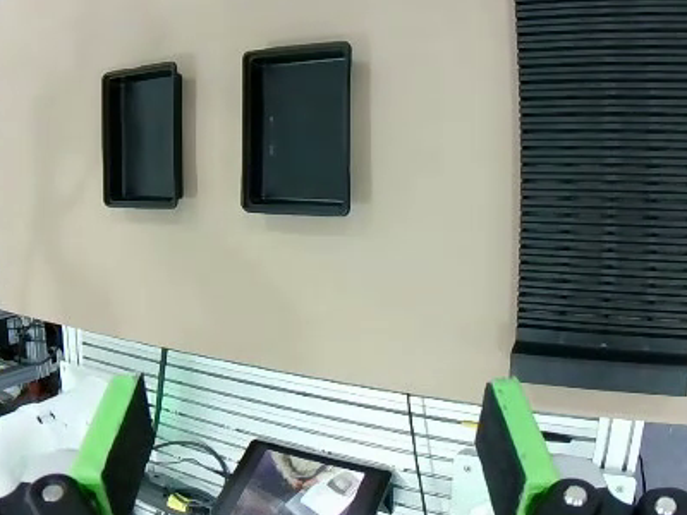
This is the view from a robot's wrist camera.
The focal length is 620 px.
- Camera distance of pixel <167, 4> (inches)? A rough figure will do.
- It's about 30 inches away.
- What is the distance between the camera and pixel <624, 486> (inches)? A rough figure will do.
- Looks like 28 inches.
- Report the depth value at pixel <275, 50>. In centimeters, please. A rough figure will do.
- It's about 67 centimeters away.
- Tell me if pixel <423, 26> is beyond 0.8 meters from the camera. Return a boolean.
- false
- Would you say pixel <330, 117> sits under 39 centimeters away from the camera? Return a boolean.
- false
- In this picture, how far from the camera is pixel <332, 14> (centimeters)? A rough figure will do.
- Pixel <332, 14> sits about 66 centimeters away.
